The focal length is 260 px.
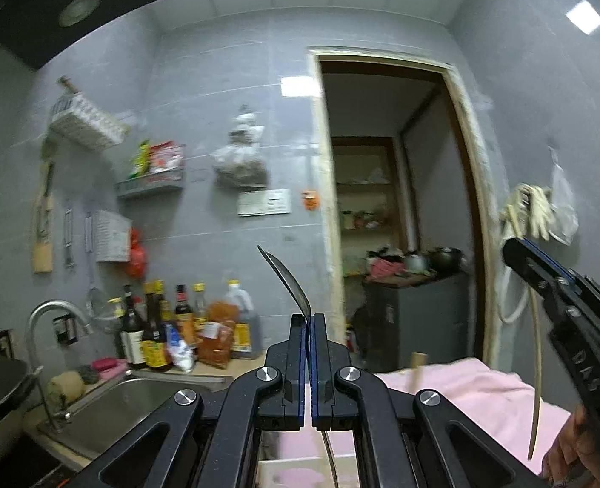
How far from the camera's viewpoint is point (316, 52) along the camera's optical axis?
940 mm

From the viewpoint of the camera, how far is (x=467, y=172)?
100.4cm

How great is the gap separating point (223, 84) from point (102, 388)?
115.3 centimetres

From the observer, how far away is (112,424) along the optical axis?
41.1 centimetres

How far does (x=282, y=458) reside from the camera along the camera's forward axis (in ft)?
0.98

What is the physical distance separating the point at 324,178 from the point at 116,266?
2.645ft

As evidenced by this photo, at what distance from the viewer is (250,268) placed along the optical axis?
2.837 ft

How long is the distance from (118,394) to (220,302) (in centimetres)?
44.5

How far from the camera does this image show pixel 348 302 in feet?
6.99

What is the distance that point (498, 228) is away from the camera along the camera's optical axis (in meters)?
0.88

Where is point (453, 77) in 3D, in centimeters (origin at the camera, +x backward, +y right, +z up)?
(-94.2, 76.2, 84.7)

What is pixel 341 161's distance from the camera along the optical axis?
2279mm

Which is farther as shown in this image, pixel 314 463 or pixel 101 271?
pixel 101 271

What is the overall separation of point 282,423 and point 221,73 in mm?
1210

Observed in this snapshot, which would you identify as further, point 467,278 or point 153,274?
point 467,278

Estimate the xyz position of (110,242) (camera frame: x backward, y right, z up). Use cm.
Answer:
(-65.1, -58.6, 1.2)

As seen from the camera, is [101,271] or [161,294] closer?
[101,271]
